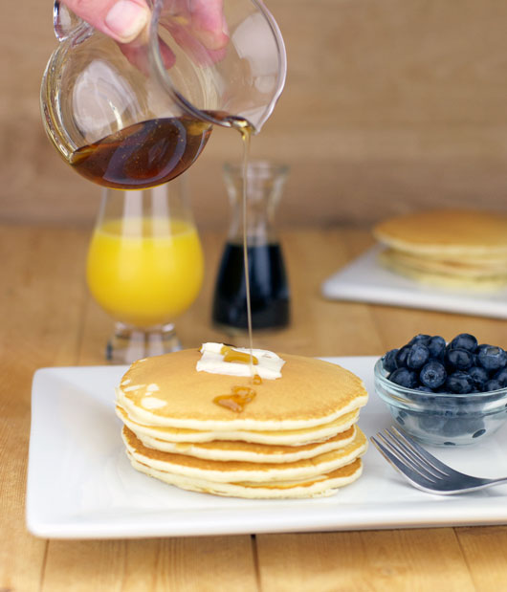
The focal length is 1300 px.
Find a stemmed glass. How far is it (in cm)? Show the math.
Location: (143, 268)
Endpoints: (138, 358), (149, 189)
Size in the image = √((149 − 138)² + (358 − 189)²) = 169 px
Actual size ≈ 9.9 cm
Depth = focal length × actual size / size in the image = 1300 × 9.9 / 169 = 76.2 cm
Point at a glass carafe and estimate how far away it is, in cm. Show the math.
Location: (256, 249)
Endpoints: (253, 329), (258, 161)
Size in the image = √((258 − 253)² + (329 − 161)²) = 168 px
Actual size ≈ 10.8 cm
Depth = focal length × actual size / size in the image = 1300 × 10.8 / 168 = 83.6 cm
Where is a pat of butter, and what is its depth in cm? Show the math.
Location: (239, 367)
Endpoints: (200, 359), (281, 366)
Size in the image = √((281 − 200)² + (366 − 359)²) = 81 px
Actual size ≈ 3.8 cm
Depth = focal length × actual size / size in the image = 1300 × 3.8 / 81 = 61.0 cm
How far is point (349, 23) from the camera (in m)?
1.088
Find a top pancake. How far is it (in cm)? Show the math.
Location: (264, 412)
Endpoints: (117, 393), (365, 395)
Size in the image = √((365 − 117)² + (395 − 393)²) = 248 px
Actual size ≈ 11.2 cm
Depth = focal length × actual size / size in the image = 1300 × 11.2 / 248 = 58.7 cm
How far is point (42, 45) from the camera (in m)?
1.079
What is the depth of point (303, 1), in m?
1.078
